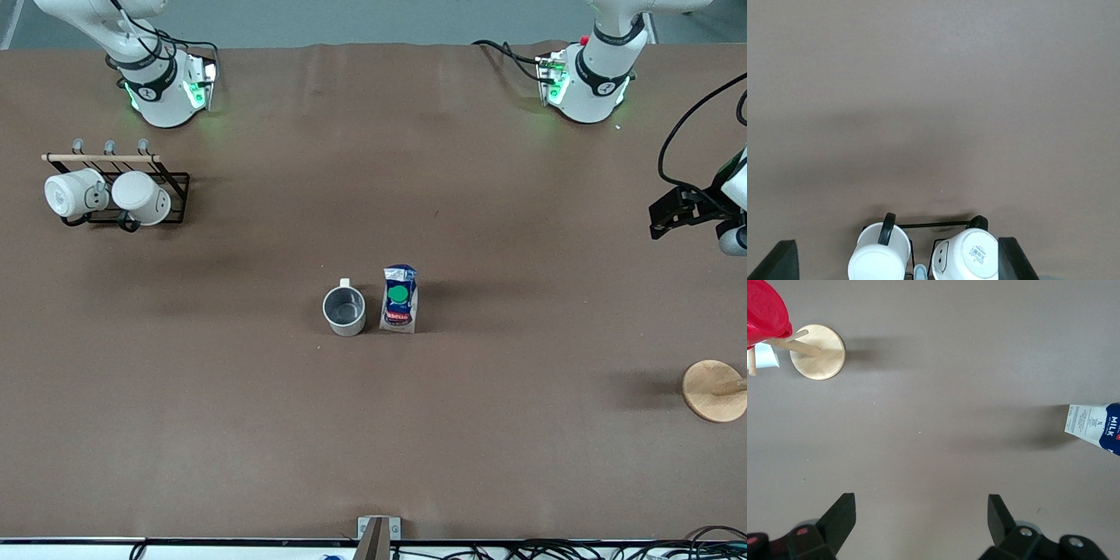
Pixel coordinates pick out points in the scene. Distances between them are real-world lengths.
What's the straight distance from pixel (x=763, y=50) over to pixel (x=1030, y=156)? No need to be exact. It comes to 513 mm.
What's the straight distance from pixel (x=1067, y=238) over to pixel (x=823, y=16)? No need to be exact. It comes to 605 mm.
What's the straight distance from pixel (x=971, y=236) over to pixel (x=935, y=231)? No need to be exact. It comes to 135 mm.
Depth reading at pixel (x=1030, y=156)? No need to be exact. It's roughly 627 mm from the lens.
Could you estimate how far pixel (x=935, y=231) is from the camera? No need to be exact. That's 659 mm.
Checking: how far is pixel (x=763, y=50) from my camera right now? No need to be exact. Close to 576 mm.
What is the distance between the camera and pixel (x=971, y=236)? No need to be exact. Roughly 538 mm.
I'd like the distance from the camera to pixel (x=1092, y=240). No need to be exact. Estimated at 666 mm.
